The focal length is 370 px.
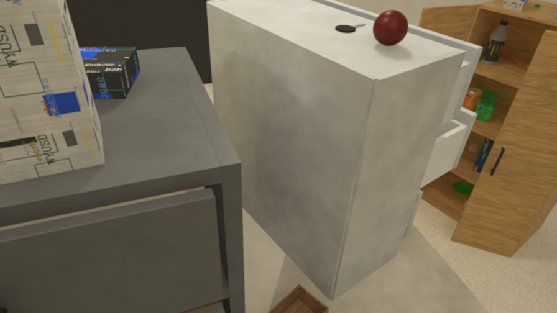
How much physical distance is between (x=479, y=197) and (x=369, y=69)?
4.857ft

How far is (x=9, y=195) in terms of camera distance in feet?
0.838

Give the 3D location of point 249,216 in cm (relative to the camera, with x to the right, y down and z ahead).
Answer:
(-5.6, 11.6, 71.3)

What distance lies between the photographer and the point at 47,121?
252 mm

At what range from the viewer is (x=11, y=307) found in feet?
0.921

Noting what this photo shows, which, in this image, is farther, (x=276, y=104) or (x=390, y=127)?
(x=276, y=104)

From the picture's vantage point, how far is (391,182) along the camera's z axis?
0.488m

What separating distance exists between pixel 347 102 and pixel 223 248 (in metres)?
0.200

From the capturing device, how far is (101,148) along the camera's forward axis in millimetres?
289

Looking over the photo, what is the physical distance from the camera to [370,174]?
1.449ft

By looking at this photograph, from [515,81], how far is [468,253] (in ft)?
2.612

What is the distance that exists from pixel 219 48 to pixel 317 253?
35.4cm

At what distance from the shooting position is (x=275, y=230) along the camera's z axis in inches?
25.43

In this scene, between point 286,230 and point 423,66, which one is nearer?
point 423,66

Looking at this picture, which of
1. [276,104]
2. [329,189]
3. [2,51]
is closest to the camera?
[2,51]

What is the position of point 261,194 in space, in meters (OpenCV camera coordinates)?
(-0.030, 0.067, 0.644)

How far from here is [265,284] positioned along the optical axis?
1.938ft
